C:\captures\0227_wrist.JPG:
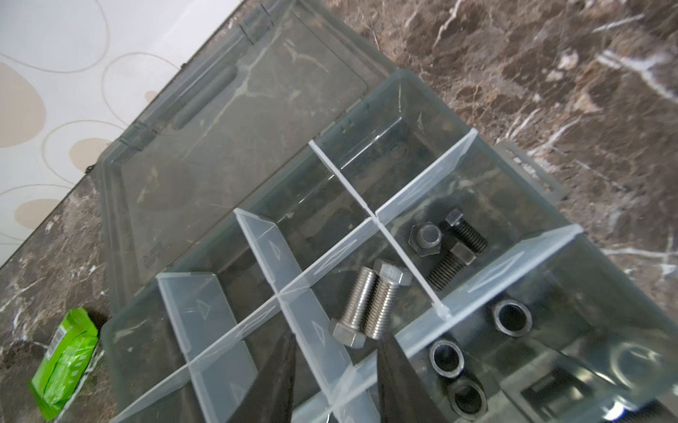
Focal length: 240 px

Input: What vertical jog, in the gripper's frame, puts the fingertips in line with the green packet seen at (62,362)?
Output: 14.0 cm down.
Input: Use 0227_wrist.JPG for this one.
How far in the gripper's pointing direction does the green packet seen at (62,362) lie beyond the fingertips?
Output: Around 8.7 cm.
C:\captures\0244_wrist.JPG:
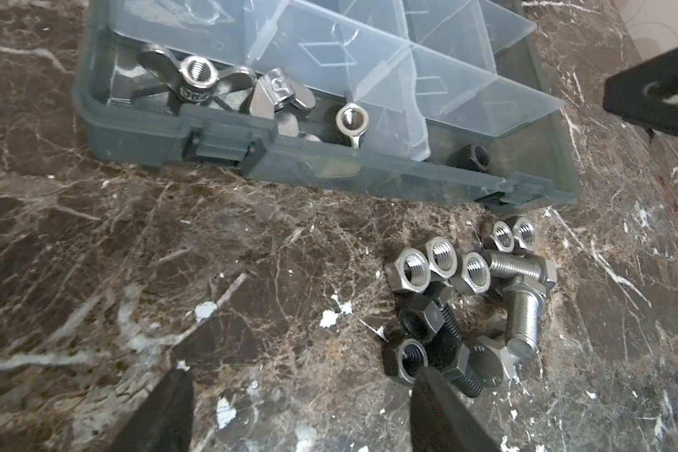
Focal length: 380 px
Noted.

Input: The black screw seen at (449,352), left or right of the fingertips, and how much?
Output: 8.0 cm right.
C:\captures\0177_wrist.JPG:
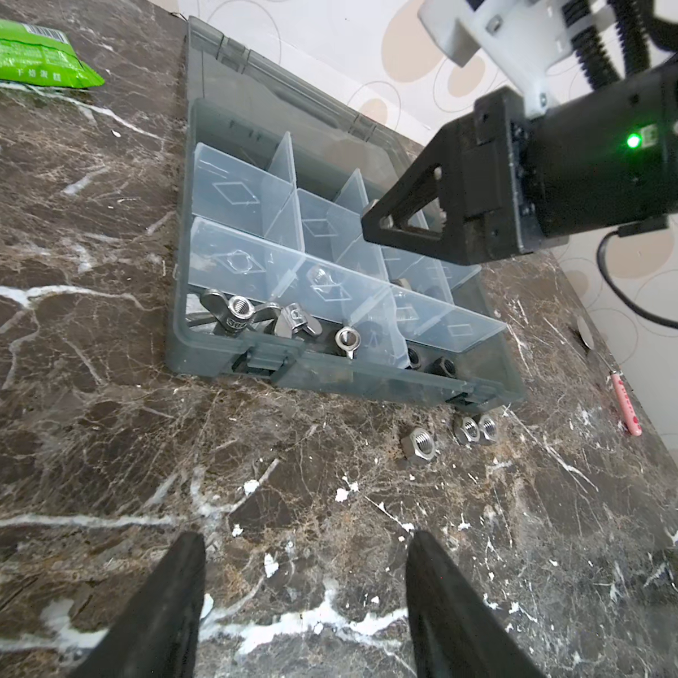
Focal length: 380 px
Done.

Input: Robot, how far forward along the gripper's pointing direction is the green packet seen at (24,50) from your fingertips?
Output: Around 25.6 cm.
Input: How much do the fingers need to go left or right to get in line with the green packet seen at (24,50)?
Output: 18.8 cm left.
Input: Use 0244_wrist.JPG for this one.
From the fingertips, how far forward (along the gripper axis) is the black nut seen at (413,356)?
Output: Around 7.9 cm.
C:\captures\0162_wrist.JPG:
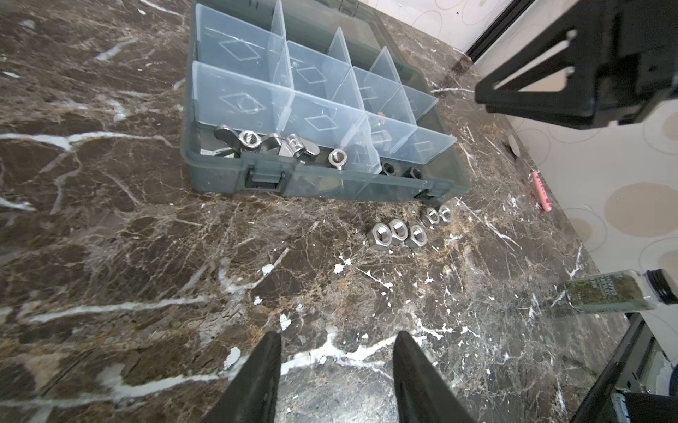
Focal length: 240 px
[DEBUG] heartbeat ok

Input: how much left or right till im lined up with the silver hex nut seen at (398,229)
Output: 7.1 cm right.
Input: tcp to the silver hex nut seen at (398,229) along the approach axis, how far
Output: Around 16.6 cm.
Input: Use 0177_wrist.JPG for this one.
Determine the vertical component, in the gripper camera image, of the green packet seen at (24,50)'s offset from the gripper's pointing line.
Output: 13.6 cm up.
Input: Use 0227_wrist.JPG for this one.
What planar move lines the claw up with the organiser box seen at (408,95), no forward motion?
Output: 5.4 cm right, 8.0 cm up.
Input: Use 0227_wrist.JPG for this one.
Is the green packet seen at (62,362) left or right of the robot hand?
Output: Left.
